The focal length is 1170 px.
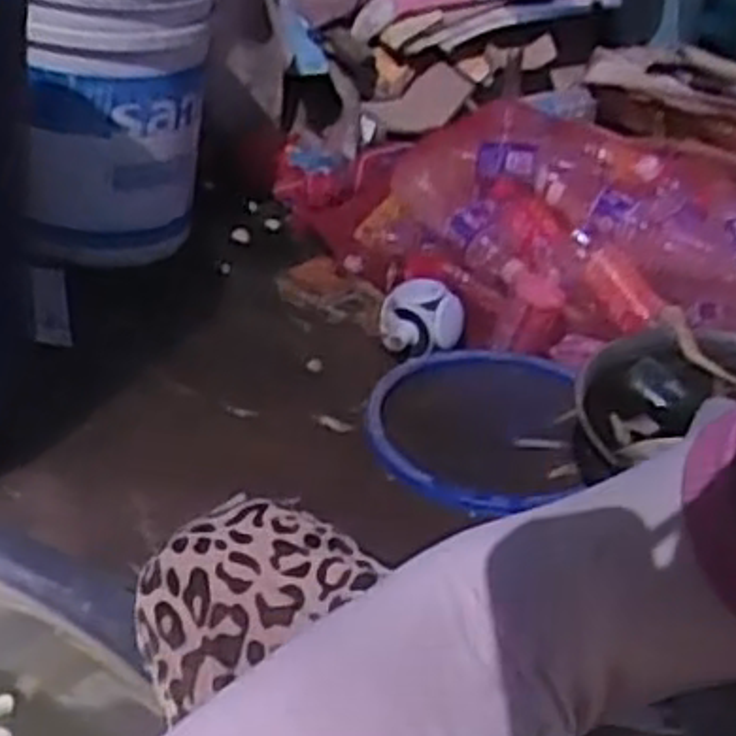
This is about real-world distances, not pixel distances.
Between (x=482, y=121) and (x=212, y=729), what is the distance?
4.407 ft

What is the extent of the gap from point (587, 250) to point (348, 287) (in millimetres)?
335

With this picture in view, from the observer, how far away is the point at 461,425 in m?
1.326

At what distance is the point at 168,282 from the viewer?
1585mm

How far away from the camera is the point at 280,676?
37.7cm

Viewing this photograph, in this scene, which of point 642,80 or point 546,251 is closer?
point 546,251

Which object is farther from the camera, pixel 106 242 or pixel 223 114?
pixel 223 114

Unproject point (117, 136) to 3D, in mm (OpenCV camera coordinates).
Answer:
(-309, -285, 1487)

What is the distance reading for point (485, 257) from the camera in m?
1.473

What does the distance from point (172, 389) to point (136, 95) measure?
375 millimetres

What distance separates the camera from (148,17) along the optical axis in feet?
4.572

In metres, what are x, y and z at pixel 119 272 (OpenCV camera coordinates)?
(-0.326, -0.124, 1.564)

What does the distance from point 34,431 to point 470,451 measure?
0.462 metres

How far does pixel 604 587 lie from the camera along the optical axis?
14.11 inches

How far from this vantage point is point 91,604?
71.6 cm

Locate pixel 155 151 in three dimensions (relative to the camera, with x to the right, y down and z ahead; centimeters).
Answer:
(-27.0, -27.4, 152.9)

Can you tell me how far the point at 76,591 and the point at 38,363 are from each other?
0.594 metres

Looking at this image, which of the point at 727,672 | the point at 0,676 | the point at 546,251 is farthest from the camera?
the point at 546,251

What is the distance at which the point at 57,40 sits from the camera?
1.370m

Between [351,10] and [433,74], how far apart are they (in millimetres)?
166

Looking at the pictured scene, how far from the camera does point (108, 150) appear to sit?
149.5 centimetres

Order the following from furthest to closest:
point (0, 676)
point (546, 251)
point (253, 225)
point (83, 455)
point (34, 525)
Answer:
point (253, 225)
point (546, 251)
point (83, 455)
point (34, 525)
point (0, 676)

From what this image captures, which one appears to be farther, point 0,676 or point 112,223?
point 112,223
